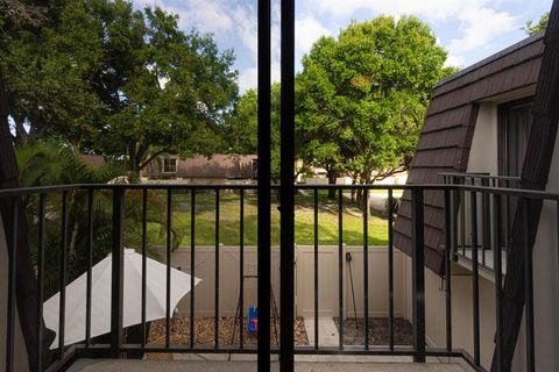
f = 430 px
From this vantage point, how far off is the railing post at pixel (418, 274)? [meters] The depth is 2.78 metres.
For the spot at pixel (179, 198) and the spot at pixel (177, 309), which is farther from the camera? It's the spot at pixel (177, 309).
Compute the depth of the spot at pixel (551, 106) in camera coordinates. [meters] The depth is 2.44 metres.
The spot at pixel (267, 220) is how far from the camera? [meters] 1.56 metres from the camera.
Distance between the railing post at pixel (418, 274) and the spot at pixel (177, 309) please
[meters] roughly 1.74 metres
